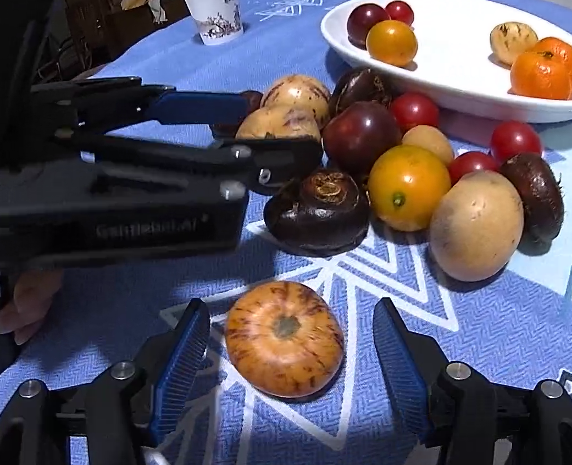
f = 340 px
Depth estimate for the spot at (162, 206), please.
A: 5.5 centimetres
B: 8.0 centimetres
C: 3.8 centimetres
B
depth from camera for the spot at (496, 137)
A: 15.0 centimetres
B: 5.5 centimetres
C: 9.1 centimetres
A
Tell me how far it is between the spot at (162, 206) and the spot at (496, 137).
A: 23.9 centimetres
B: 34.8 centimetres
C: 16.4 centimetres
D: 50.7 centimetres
C
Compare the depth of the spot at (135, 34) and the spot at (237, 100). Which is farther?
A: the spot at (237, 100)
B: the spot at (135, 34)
B
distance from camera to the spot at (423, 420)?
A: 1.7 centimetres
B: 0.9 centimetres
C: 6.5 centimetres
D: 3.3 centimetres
C
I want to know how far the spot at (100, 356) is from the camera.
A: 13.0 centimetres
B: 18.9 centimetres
A
